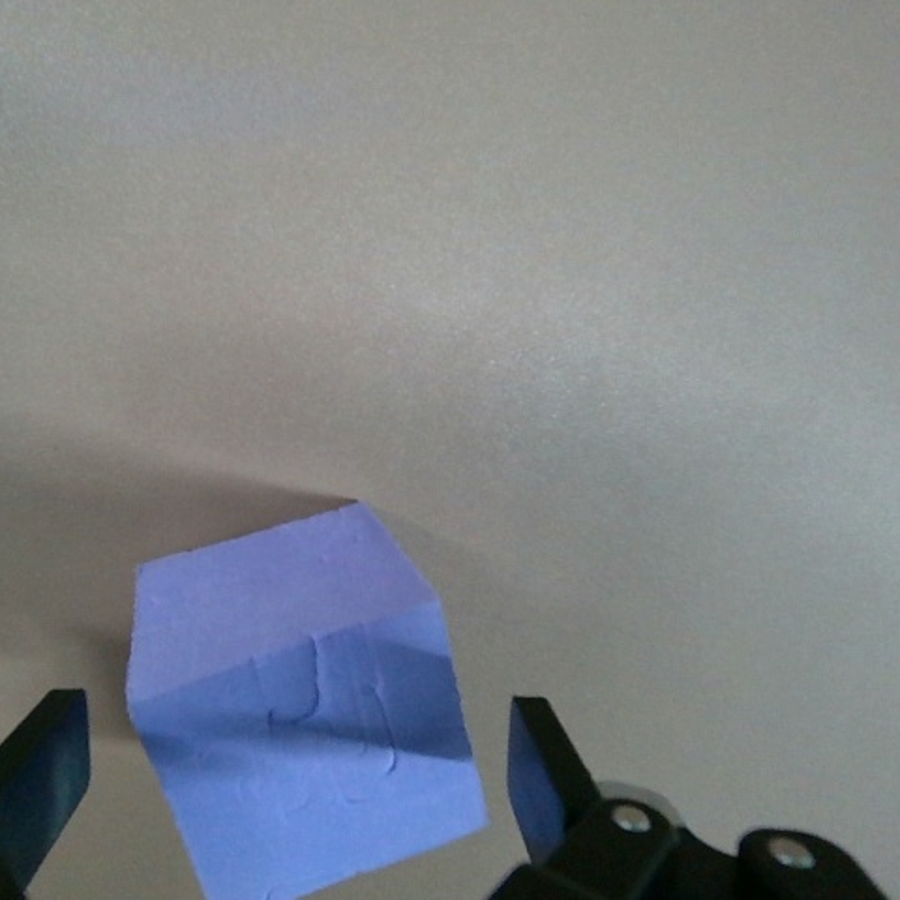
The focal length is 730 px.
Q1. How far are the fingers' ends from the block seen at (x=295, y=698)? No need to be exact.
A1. Distance is 3 cm.

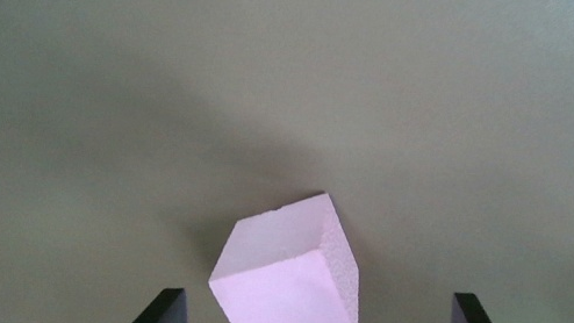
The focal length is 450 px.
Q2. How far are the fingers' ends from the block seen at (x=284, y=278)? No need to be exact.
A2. Distance is 6 cm.

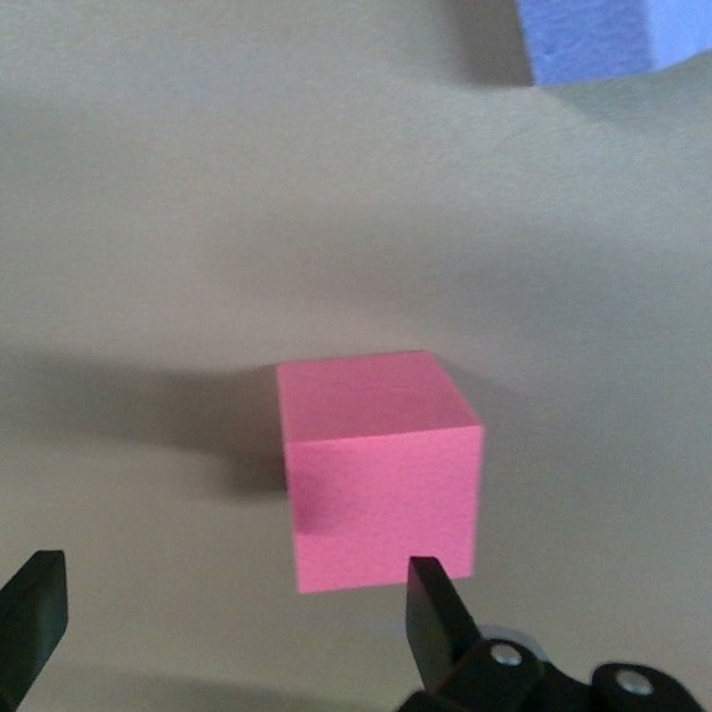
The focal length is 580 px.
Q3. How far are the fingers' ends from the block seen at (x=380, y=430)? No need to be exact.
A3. Distance is 6 cm.

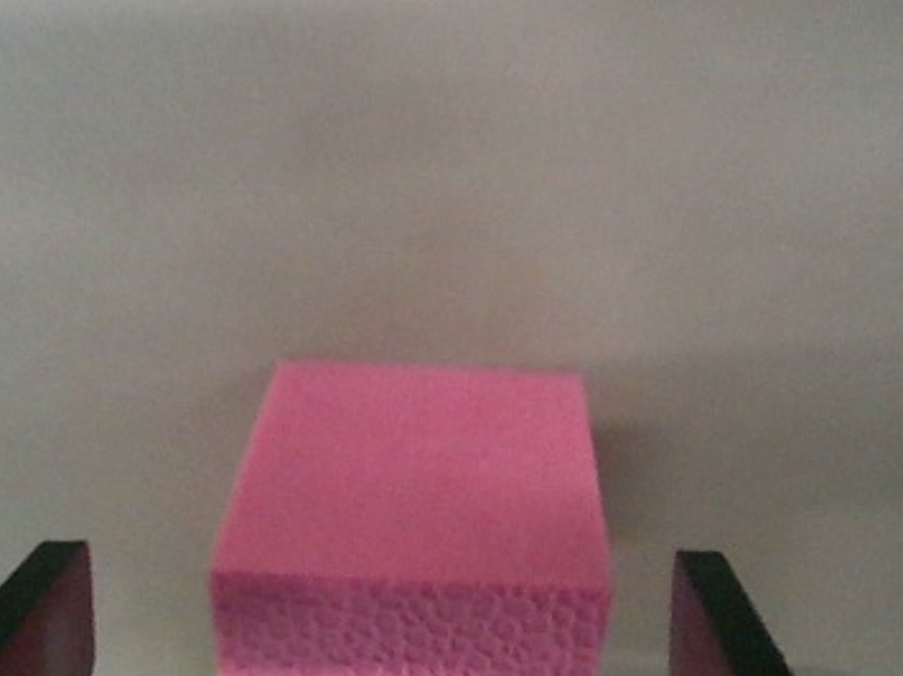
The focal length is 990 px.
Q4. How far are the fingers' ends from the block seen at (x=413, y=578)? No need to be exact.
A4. Distance is 4 cm.

